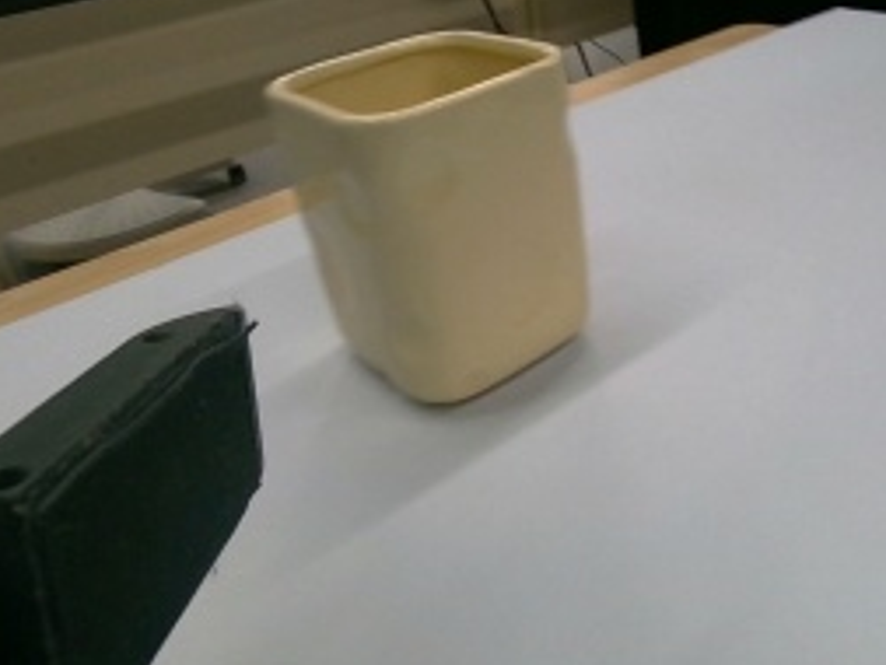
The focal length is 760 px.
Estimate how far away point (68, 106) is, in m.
1.220
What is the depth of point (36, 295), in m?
0.425
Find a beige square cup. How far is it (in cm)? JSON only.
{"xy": [418, 124], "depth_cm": 21.1}
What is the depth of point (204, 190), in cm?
205.3
